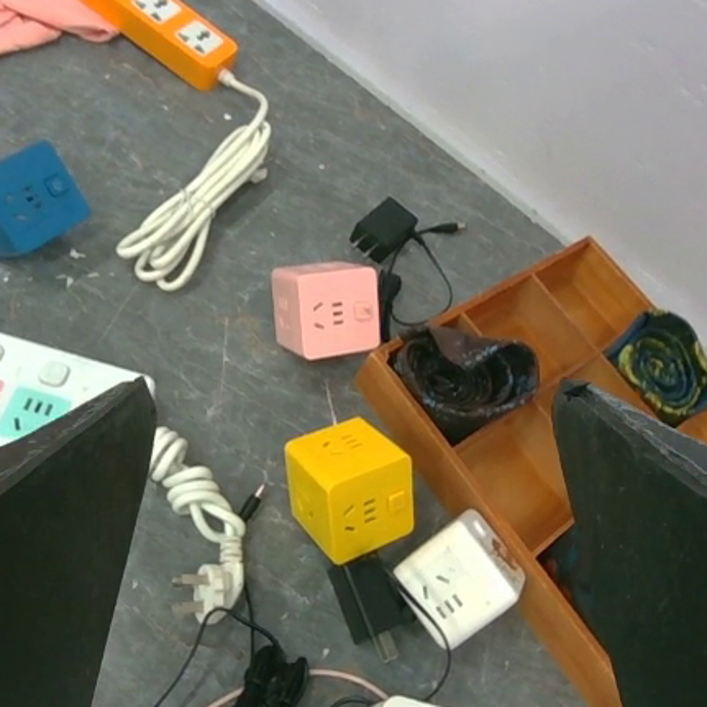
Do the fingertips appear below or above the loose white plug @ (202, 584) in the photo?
Above.

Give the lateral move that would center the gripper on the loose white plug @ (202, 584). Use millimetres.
91 millimetres to the left.

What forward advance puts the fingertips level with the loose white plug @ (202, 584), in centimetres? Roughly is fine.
6 centimetres.

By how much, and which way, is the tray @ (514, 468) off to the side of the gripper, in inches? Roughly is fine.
5 inches to the right.

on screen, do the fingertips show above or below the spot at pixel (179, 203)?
Below.

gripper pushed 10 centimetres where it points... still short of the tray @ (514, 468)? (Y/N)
Y.

